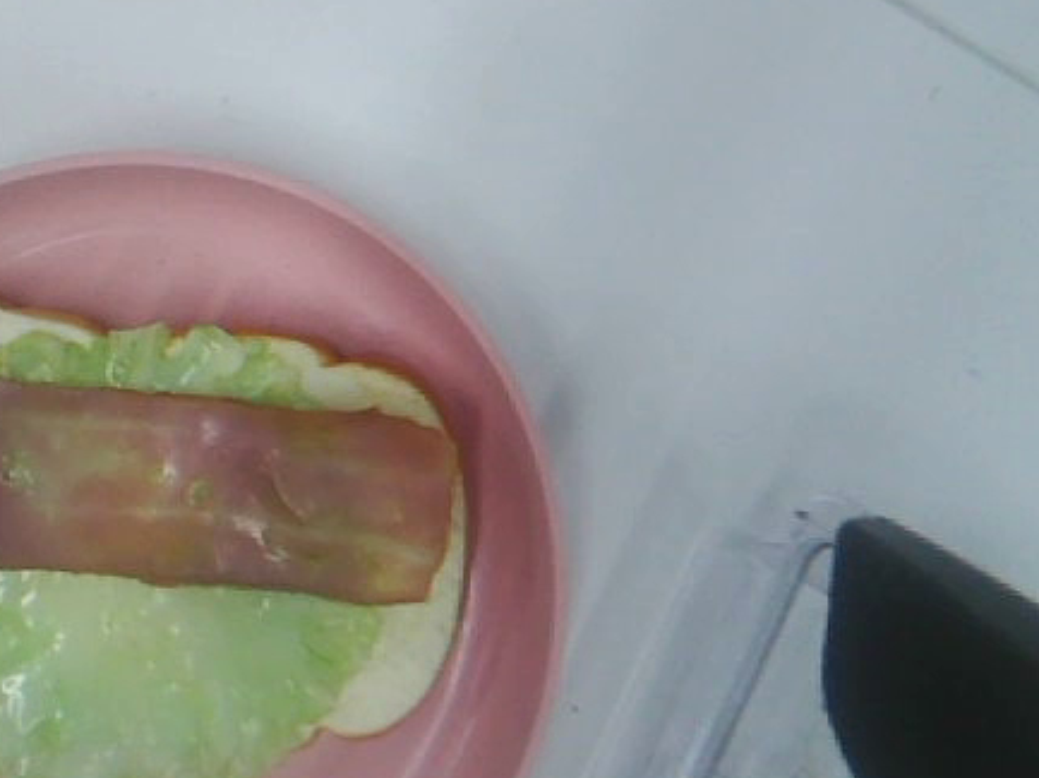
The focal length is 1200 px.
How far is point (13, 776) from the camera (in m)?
0.279
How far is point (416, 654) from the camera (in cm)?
29.6
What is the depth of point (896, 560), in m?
0.107
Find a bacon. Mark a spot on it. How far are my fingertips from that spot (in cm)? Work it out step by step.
Where the fingertips would meet: pixel (369, 623), depth: about 12.0 cm
Bacon: pixel (152, 486), depth: about 27.8 cm
Forward = object depth - fingertip depth = 27.8 - 12.0 = 15.8 cm
Right of the fingertips: about -5.0 cm
Down from the fingertips: about 0.9 cm
Total distance = sqrt(forward^2 + right^2 + down^2) = sqrt(15.8^2 + (-5.0)^2 + 0.9^2) = 16.6 cm
